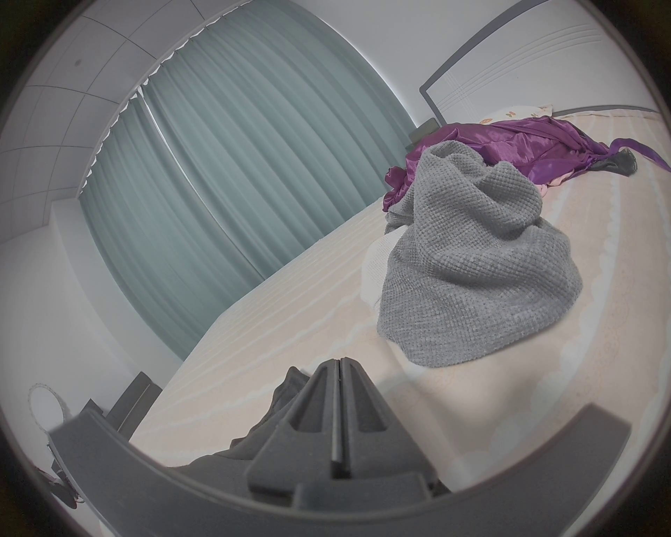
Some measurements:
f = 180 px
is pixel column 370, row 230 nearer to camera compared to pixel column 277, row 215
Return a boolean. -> true
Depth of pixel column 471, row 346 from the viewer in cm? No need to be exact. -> Looks like 9 cm.
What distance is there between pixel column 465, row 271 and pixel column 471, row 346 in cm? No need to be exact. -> 5 cm
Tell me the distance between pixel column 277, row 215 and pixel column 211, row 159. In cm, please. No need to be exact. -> roughly 70 cm
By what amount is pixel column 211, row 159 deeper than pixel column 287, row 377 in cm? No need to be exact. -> 91 cm behind.
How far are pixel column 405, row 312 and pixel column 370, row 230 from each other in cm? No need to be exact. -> Approximately 39 cm.
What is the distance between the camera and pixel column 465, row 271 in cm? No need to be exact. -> Somewhere near 10 cm.
